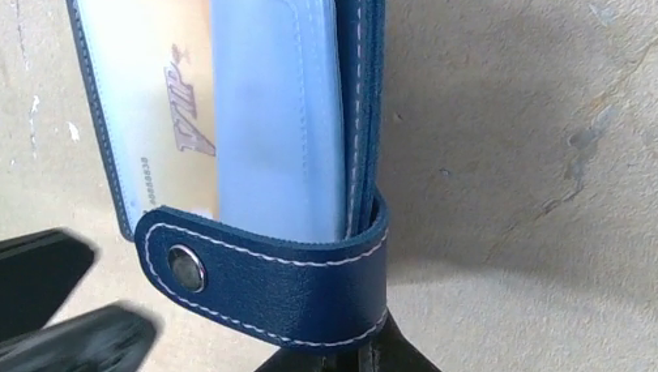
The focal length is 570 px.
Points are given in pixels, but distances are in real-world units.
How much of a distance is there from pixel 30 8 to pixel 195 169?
0.309 ft

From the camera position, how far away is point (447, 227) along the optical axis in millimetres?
157

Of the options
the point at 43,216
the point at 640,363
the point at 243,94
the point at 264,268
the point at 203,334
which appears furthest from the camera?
the point at 43,216

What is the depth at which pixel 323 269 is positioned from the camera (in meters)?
0.088

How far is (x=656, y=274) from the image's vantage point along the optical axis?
0.131 meters

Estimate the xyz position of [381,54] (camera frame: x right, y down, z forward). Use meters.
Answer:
(0.009, -0.021, 0.095)

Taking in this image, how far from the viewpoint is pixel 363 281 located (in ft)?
0.301

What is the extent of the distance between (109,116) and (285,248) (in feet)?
0.413

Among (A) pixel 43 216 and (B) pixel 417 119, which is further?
(A) pixel 43 216

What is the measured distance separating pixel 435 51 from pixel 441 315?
0.077 m

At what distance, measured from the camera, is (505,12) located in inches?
5.12

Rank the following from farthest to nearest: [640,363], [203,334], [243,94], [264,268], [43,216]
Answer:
[43,216] > [203,334] > [640,363] > [243,94] > [264,268]

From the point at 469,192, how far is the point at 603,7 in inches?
2.10

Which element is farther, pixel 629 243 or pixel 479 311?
pixel 479 311

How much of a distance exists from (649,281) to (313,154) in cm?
9.0

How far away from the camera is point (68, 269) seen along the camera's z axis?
0.157m

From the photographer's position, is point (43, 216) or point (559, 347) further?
point (43, 216)

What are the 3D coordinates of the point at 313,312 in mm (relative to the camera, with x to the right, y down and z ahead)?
(-2, 21, 92)

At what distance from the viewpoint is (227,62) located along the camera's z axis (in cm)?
11.4

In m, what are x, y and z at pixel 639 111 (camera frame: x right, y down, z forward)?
(0.067, -0.016, 0.122)

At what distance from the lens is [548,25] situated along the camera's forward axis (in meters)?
0.126

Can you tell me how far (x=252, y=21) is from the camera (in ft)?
0.341

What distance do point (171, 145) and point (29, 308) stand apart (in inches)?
2.47
